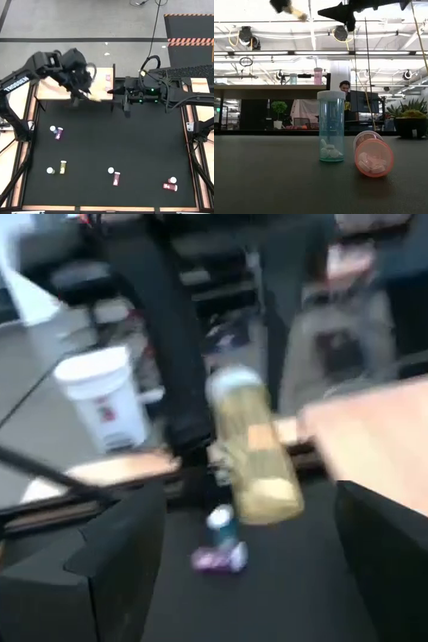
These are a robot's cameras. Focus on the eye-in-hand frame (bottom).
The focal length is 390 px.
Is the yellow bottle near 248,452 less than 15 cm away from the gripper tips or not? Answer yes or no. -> Yes.
